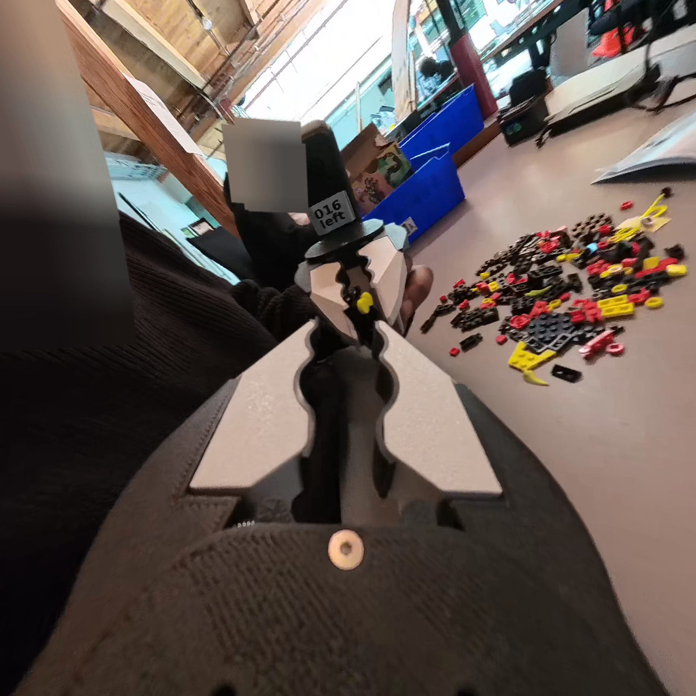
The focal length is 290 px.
[request] What's the 3D distance the point at (x=162, y=259) to the point at (x=675, y=284) in metres?
[reply] 0.440 m
[request] What is the distance between the camera and the point at (x=458, y=150) in metres?
[reply] 0.778 m
[request] Am I right that the point at (x=659, y=630) is closer to the camera than the point at (x=340, y=7), or not? (Y/N)
[reply] Y
[request] What distance separates the point at (x=629, y=165) from the point at (x=659, y=630) in metres?
[reply] 0.394 m
